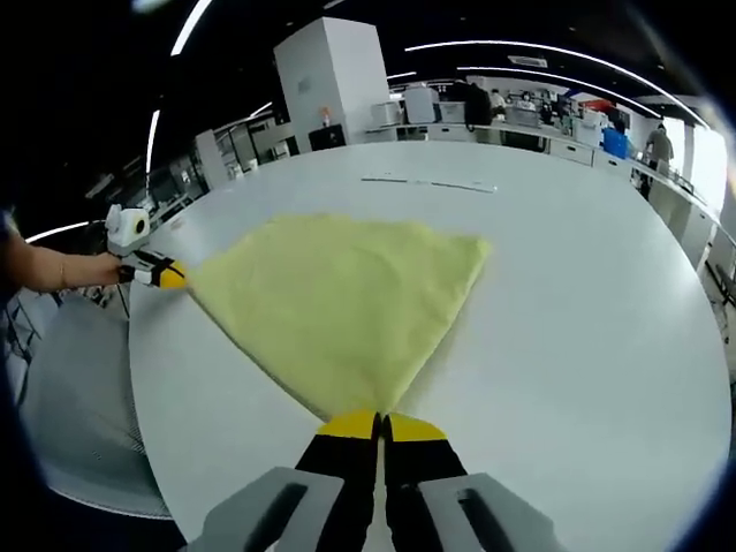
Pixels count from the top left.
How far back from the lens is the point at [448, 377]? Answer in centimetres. 13.7 centimetres.
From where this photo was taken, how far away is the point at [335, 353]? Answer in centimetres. 16.4 centimetres.
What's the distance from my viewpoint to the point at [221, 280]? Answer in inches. 11.5 inches.
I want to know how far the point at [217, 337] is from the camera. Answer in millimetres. 210 millimetres.
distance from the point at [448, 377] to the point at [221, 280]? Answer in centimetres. 30.1 centimetres.
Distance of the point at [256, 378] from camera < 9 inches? Yes.
